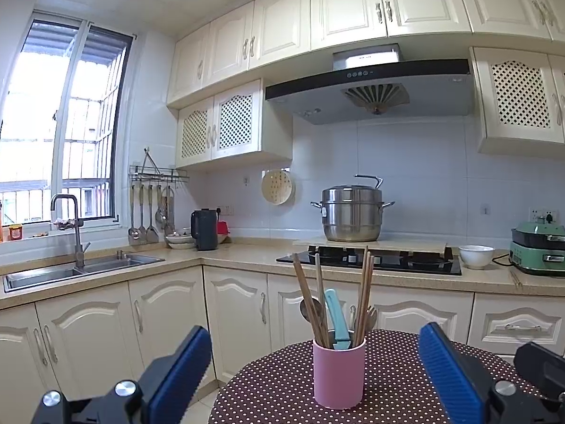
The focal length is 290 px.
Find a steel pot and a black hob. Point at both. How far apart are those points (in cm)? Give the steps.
Steel pot: at (352, 209), depth ~ 123.4 cm
Black hob: at (333, 256), depth ~ 128.9 cm
Difference in the image plane ~ 21.5 cm
Depth difference = 128.9 - 123.4 = 5.5 cm
Straight-line distance = sqrt(difference in the image plane**2 + depth difference**2) = sqrt(21.5**2 + 5.5**2) = 22.2 cm
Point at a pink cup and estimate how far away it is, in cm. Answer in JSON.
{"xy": [338, 369], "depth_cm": 40.1}
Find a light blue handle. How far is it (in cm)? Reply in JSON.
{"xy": [338, 322], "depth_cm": 47.0}
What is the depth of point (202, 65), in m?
1.462
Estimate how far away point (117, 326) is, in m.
0.944
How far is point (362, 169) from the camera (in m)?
1.558
